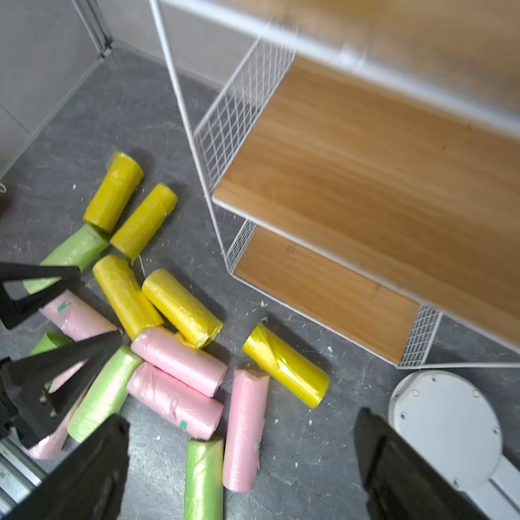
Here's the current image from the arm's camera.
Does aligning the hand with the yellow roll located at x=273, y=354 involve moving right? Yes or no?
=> Yes
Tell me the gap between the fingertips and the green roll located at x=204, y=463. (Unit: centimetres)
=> The straight-line distance between the gripper tips and the green roll located at x=204, y=463 is 36.2 cm.
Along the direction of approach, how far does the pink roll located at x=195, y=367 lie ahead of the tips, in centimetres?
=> Measured along the approach axis, the fingertips are short of the pink roll located at x=195, y=367 by 25.0 cm.
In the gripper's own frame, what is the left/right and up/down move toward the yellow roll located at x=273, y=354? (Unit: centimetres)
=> The in-plane displacement from the gripper axis to the yellow roll located at x=273, y=354 amounts to 3.4 cm to the right and 21.0 cm down.
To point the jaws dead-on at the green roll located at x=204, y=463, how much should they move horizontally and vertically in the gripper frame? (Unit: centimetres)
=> Aligning the claw with the green roll located at x=204, y=463 in the gripper's frame takes 6.1 cm to the left and 31.2 cm down.
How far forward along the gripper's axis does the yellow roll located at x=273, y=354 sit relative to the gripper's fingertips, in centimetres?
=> Moving straight along its axis, the tool tip reaches the level of the yellow roll located at x=273, y=354 after 25.4 cm.
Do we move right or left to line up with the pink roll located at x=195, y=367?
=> The side of the gripper that the pink roll located at x=195, y=367 is on is the left.
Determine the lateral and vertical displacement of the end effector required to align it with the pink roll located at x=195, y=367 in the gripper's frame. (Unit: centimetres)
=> The sideways and vertical offset from the gripper's axis to the pink roll located at x=195, y=367 is 7.9 cm to the left and 22.9 cm down.
